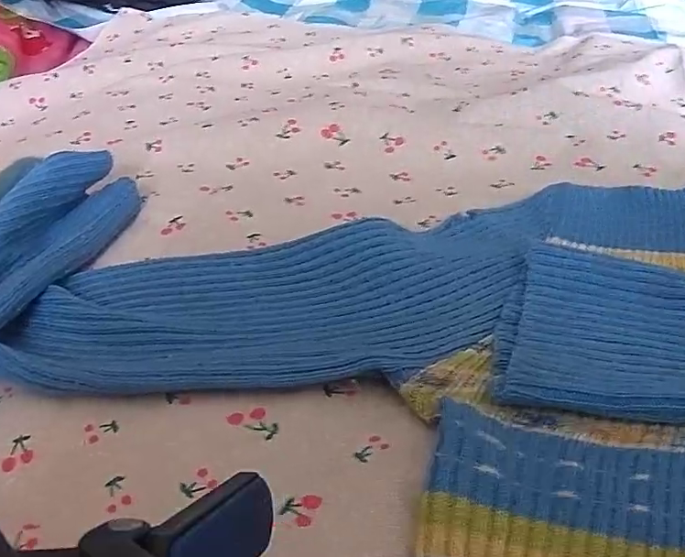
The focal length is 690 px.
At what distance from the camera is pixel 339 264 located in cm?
29.8

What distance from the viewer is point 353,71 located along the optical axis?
555 millimetres

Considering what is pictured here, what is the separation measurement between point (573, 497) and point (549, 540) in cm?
1.7

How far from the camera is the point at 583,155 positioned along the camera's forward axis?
40.4 centimetres

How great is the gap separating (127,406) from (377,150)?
9.18 inches

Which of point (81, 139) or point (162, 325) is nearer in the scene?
point (162, 325)

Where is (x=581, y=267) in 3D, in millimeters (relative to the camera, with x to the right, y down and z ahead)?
(99, -5, 272)

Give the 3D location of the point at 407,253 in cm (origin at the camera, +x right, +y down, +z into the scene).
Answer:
(2.8, -1.1, 30.0)

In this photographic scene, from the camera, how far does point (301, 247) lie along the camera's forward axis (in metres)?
0.31

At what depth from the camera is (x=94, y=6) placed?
71.9 centimetres

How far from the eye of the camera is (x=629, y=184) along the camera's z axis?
37.3cm

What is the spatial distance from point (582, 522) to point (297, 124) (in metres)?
0.32

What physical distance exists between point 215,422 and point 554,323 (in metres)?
0.13

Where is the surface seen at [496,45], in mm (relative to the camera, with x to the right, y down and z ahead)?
(138, -222, 608)

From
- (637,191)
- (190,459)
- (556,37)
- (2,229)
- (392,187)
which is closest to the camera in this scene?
(190,459)

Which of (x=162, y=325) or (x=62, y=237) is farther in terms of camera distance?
(x=62, y=237)

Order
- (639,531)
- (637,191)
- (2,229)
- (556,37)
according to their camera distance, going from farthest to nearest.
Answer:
(556,37) > (637,191) > (2,229) > (639,531)

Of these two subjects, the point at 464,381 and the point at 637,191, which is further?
the point at 637,191

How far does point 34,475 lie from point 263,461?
86 mm

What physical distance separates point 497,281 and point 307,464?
11.9cm

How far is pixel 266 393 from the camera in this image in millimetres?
251

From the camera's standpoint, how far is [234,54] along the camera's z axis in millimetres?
571

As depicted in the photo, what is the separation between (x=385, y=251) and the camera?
0.30 meters
